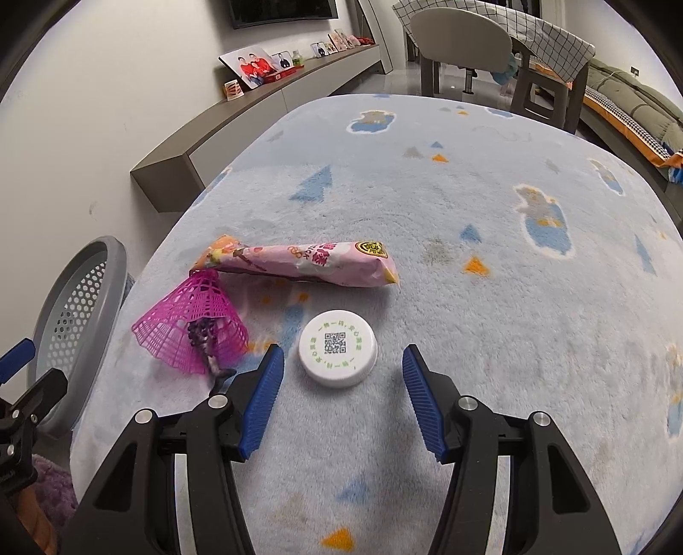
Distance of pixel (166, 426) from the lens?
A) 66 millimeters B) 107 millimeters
A
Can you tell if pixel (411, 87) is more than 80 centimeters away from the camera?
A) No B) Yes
B
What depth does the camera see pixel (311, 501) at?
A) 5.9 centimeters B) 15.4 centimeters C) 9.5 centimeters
C
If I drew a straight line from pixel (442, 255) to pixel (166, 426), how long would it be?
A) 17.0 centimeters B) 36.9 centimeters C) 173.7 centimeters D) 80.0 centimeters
A
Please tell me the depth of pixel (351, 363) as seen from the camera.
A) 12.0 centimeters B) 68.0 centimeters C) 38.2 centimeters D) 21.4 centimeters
A
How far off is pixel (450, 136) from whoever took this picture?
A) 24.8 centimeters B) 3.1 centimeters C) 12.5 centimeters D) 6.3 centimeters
A
